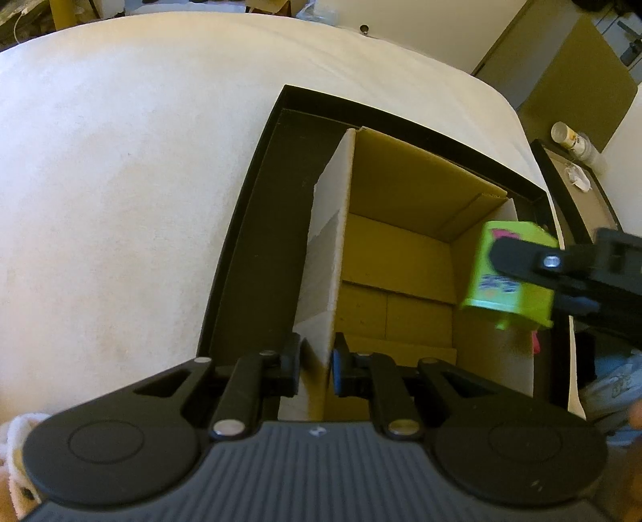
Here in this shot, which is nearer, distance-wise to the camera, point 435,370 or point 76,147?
point 435,370

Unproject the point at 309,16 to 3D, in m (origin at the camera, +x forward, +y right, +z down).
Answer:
(0.923, -0.036, -1.058)

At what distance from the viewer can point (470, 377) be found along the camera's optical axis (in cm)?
8.0

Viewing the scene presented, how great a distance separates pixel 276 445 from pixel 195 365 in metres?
0.048

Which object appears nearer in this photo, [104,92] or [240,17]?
[104,92]

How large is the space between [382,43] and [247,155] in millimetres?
376

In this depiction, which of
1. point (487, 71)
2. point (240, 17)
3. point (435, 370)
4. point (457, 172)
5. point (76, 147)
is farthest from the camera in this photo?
point (487, 71)

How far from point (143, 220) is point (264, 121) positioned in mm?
163

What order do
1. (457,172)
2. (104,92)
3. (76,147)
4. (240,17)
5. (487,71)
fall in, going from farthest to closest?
(487,71), (240,17), (104,92), (76,147), (457,172)

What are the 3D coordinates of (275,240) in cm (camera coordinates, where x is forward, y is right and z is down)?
(25.1, -3.7, -2.4)

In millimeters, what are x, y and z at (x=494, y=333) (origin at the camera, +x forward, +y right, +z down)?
(203, 139, 51)

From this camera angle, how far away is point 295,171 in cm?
27.8

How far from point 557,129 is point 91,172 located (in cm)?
91.1

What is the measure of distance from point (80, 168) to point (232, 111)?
178 millimetres

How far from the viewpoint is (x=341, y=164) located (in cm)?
18.0

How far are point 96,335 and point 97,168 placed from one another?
0.166 meters

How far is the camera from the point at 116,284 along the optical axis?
0.668 ft

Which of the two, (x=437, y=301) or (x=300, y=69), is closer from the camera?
(x=437, y=301)

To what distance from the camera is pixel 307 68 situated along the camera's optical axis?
1.120 feet

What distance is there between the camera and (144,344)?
0.197 meters

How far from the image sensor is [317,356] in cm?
13.4

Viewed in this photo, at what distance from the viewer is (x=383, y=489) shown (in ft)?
0.135

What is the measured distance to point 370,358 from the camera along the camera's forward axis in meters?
0.101
